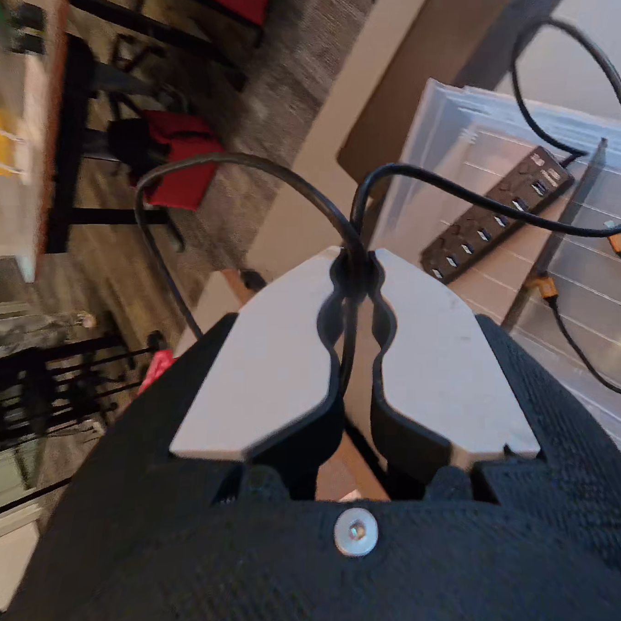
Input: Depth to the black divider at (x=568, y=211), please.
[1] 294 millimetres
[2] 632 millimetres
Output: 1
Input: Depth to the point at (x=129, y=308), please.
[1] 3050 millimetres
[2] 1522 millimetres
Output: 1
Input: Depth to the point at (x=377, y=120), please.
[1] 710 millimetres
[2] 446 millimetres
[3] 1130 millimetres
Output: 2
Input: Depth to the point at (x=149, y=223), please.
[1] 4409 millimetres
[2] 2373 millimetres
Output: 2
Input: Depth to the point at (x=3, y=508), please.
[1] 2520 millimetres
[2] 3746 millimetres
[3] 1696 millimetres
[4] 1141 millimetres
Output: 2
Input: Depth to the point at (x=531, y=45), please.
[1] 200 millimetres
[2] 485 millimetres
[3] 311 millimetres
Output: 3
